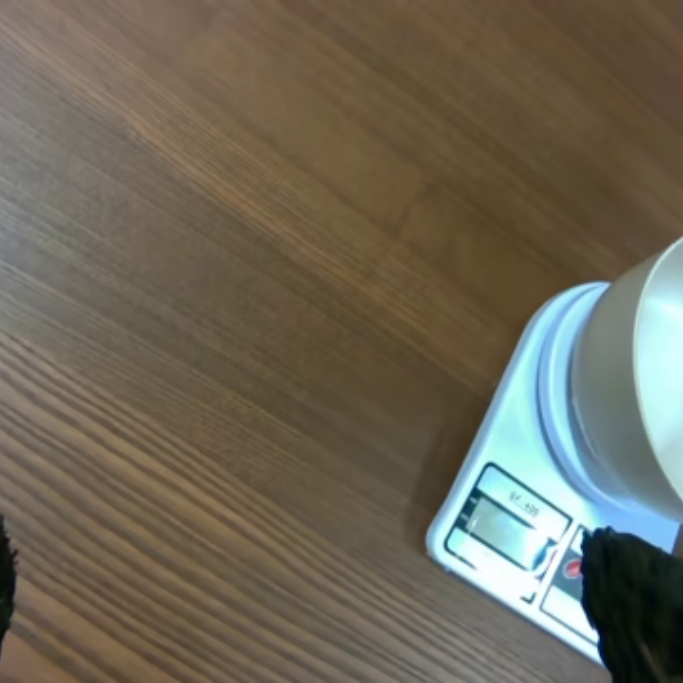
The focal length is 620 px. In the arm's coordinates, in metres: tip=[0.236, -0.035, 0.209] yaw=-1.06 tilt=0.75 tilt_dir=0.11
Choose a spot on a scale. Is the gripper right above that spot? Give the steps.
Scale: at (524, 505)
Going straight down, the gripper lands at: (152, 502)
Offset right in the picture ≈ 0.205 m
Offset up in the picture ≈ -0.001 m
Picture right, in the arm's axes = (cos(yaw), sin(yaw)) = (cos(-1.06), sin(-1.06)) = (0.489, -0.872)
Picture up, in the arm's axes = (-sin(yaw), cos(yaw)) = (0.872, 0.489)
Move = offset right × picture right + offset up × picture up = 0.205 × (0.489, -0.872) + (-0.001) × (0.872, 0.489) = (0.099, -0.179) m
Target = tip + move = (0.236, -0.035) + (0.099, -0.179) = (0.335, -0.214) m
Length of the move = √(0.099² + (-0.179)²) = 0.205 m
Lined up (within 0.02 m)? 0.205 ≥ 0.02, so no
